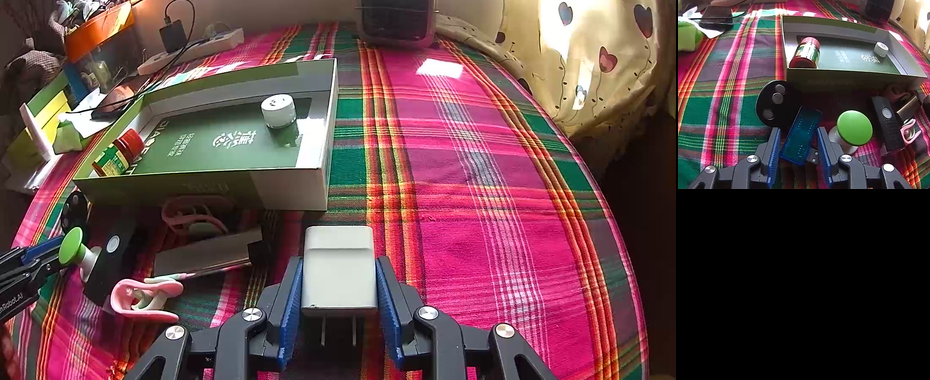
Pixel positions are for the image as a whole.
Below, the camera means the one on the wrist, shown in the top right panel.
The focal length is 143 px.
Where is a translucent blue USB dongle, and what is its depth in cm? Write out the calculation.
Pixel: (801, 136)
Edges: (789, 130), (812, 140)
Apparent span = sqrt((812 - 789)^2 + (140 - 130)^2) = 25 px
Real span: about 2.1 cm
Distance = focal length * real span / apparent span = 143 * 2.1 / 25 = 12.0 cm
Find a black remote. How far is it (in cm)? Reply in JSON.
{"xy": [888, 122], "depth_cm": 12.4}
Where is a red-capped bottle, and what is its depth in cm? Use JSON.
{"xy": [806, 52], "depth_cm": 15.5}
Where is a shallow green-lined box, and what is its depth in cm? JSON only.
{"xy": [855, 76], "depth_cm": 14.7}
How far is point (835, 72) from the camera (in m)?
0.140
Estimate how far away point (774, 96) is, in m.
0.125
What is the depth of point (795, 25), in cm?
23.5
